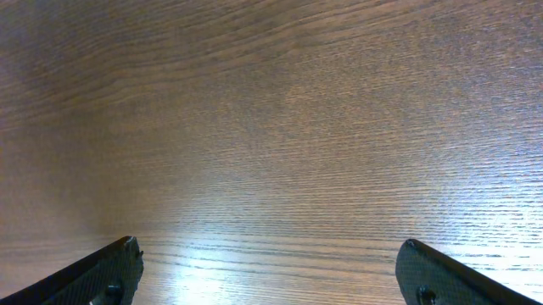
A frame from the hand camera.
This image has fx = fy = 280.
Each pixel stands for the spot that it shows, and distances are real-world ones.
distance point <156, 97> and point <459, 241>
24.2 centimeters
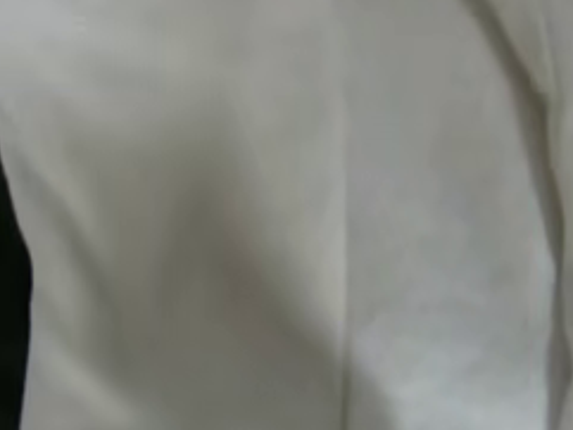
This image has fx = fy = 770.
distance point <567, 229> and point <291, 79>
5.3 centimeters
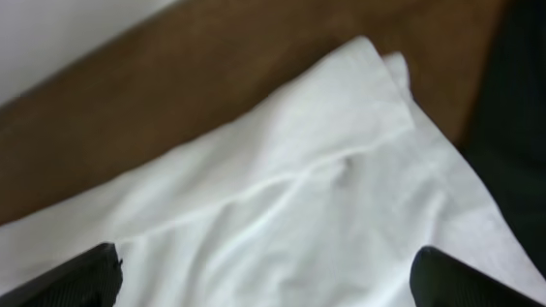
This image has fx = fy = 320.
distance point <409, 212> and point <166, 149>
19.0 centimeters
